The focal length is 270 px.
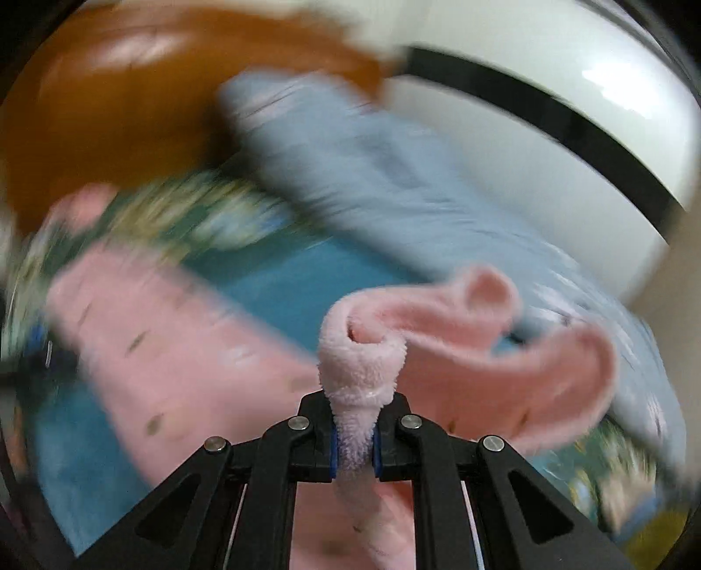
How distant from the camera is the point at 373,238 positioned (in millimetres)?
553

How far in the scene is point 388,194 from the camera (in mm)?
651

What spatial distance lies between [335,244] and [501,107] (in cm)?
153.0

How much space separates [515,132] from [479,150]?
0.918 ft

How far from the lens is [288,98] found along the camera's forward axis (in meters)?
0.564

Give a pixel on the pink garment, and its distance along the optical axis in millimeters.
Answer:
(363, 364), 81 millimeters

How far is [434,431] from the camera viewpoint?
0.072 meters

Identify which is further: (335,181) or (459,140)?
(459,140)

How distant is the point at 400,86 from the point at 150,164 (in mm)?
1614

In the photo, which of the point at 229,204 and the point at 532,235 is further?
the point at 532,235

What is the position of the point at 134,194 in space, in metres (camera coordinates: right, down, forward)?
(-0.605, -0.303, 0.541)

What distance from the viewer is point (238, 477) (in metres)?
0.061

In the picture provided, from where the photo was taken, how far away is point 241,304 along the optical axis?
0.384 m

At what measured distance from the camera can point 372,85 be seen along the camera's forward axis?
3.652 ft

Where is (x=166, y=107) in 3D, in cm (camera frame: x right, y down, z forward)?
(-48.8, -52.2, 45.6)

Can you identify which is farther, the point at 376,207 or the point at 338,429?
the point at 376,207

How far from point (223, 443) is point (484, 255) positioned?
635 millimetres

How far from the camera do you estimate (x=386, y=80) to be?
1184 mm
